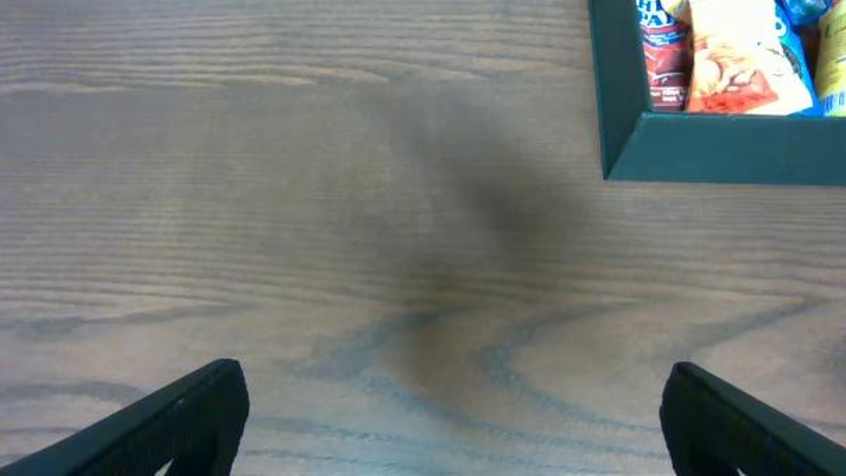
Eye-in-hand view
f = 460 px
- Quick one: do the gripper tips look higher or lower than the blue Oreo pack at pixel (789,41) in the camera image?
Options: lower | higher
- lower
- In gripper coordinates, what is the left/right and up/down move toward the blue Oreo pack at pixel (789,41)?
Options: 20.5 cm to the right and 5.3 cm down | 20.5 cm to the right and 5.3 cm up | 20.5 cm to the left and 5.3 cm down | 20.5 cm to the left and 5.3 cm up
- 20.5 cm to the right and 5.3 cm up
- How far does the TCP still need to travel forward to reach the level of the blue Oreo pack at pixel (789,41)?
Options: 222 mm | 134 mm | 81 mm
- 222 mm
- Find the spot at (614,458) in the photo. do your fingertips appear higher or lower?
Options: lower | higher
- higher
